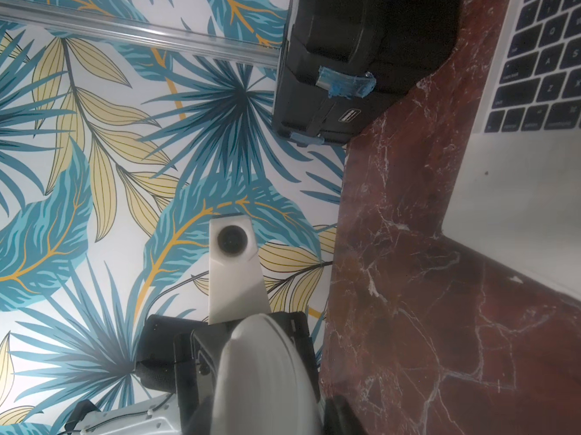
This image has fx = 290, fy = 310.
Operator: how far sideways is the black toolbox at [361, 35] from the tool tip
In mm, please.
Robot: 92 mm right
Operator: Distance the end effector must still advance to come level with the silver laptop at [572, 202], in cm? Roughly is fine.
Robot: 12 cm
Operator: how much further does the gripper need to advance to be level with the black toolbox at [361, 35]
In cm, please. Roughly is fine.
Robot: 31 cm
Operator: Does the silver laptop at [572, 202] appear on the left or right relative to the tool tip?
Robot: Right
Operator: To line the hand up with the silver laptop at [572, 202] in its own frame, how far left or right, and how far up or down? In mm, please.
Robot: 190 mm right and 26 mm up
